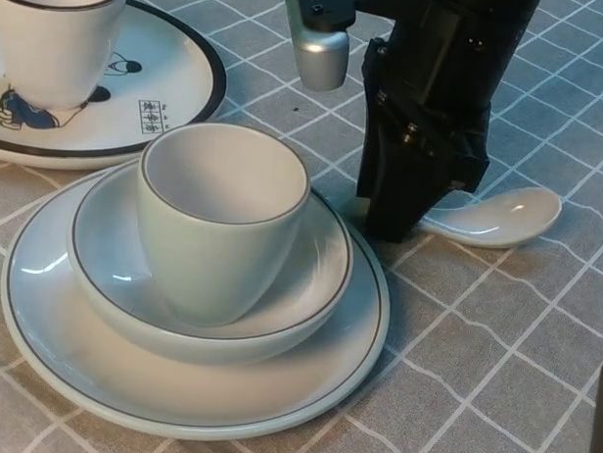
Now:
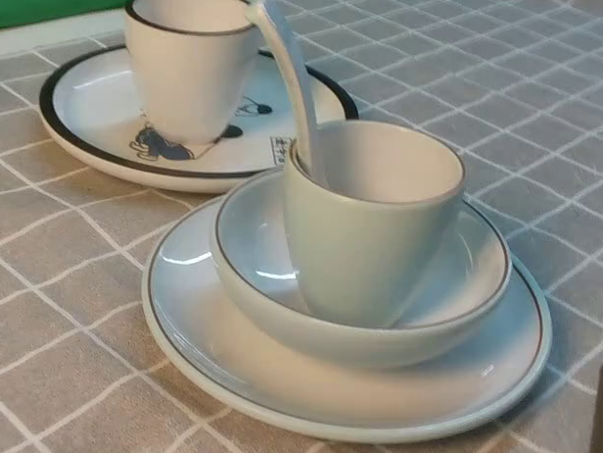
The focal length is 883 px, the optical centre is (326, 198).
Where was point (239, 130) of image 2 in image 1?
[107, 93]
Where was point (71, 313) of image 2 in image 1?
out of view
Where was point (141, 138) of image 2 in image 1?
[4, 103]
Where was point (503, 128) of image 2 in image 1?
hidden
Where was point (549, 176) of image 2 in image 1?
hidden
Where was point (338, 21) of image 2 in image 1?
out of view
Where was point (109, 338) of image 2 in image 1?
out of view
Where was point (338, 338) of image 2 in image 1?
[186, 347]
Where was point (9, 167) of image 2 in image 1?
out of view
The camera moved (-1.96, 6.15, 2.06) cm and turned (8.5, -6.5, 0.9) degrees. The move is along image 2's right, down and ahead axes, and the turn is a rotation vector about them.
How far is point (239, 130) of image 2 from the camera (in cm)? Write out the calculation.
In image 1: (107, 93)
Lens distortion: small
Without the rotation = (107, 93) rotated by (-8.5, 6.5, -0.9) degrees = (211, 228)
Disparity in y = 228 - 130 = 98 px
Pixels from centre = 228 - 198 = 30 px
Depth = (focal length × move down - pixels from centre × move ahead) / disparity = (883 × 6.15 - 30 × 2.06) / 98 = (5430.45 - 61.8) / 98 = 5368.65 / 98 = 54.8 cm
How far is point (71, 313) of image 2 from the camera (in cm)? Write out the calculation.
In image 1: out of view, so can't triangulate
Depth by eye ≈ 39.0 cm
